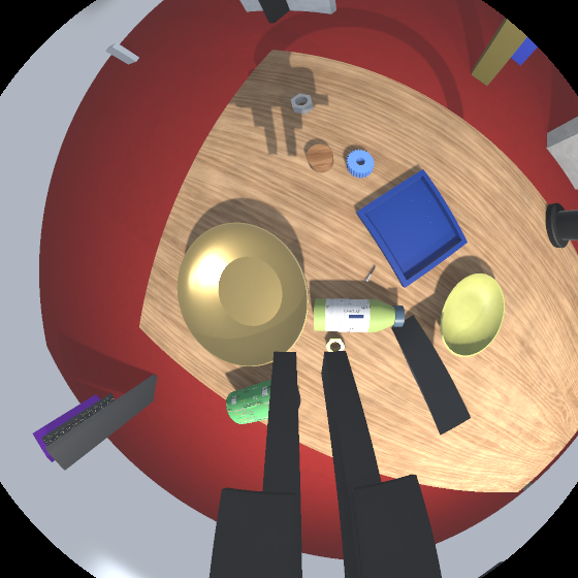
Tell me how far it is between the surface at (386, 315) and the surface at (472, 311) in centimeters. 16.7
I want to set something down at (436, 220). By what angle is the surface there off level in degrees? 0
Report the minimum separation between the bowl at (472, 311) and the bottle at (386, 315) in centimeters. 6.0
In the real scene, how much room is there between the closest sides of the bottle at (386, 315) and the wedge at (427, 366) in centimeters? 1.4
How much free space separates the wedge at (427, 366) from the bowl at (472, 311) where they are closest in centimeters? 2.1
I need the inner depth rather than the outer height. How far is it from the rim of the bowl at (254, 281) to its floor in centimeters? 5.2
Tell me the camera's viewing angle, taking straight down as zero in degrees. 17
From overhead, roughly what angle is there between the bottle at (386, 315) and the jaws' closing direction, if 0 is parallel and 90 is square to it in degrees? 2
